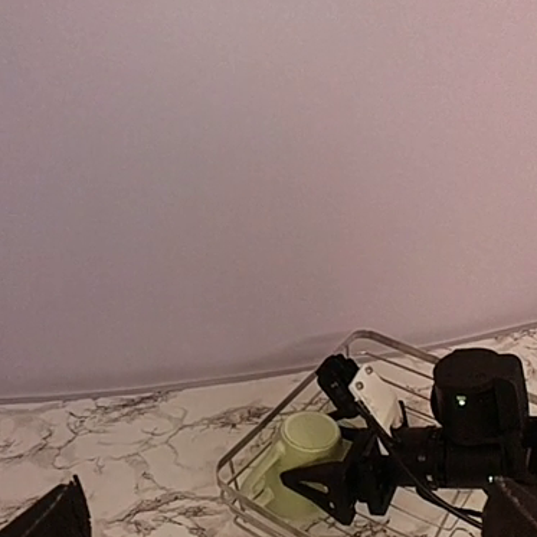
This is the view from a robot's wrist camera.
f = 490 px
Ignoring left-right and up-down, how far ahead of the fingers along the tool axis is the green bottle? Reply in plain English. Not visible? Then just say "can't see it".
can't see it
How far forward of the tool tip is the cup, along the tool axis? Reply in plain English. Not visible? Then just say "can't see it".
10.7 in ahead.
